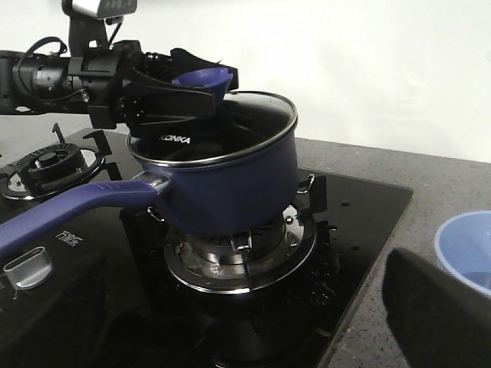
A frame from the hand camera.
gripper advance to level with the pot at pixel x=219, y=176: 0.20 metres
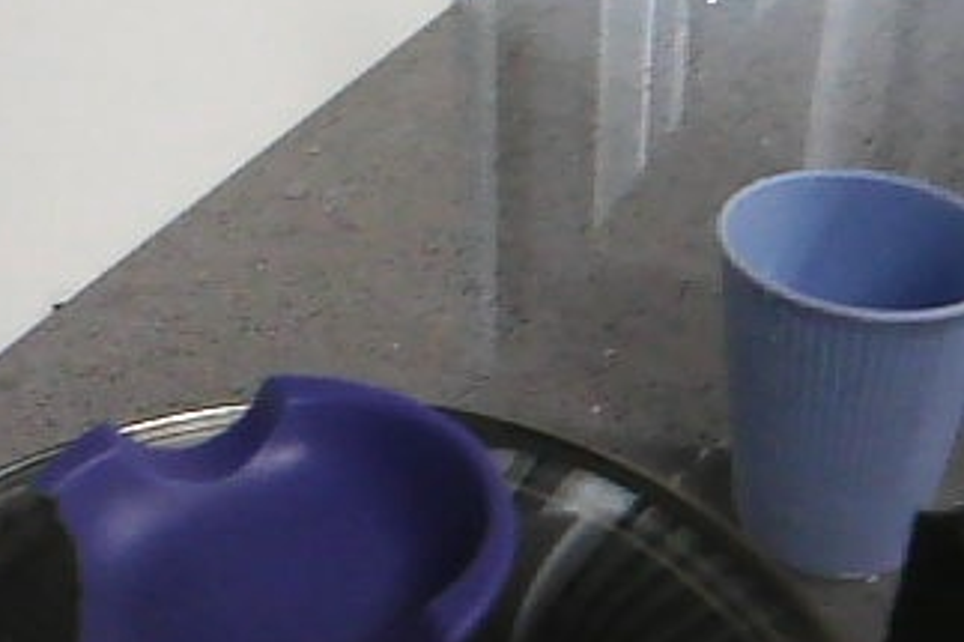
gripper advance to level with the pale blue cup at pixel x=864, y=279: 0.32 metres
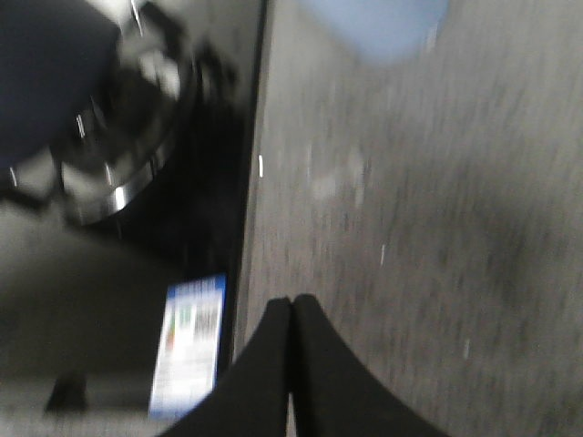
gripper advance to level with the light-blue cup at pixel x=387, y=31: 0.14 metres
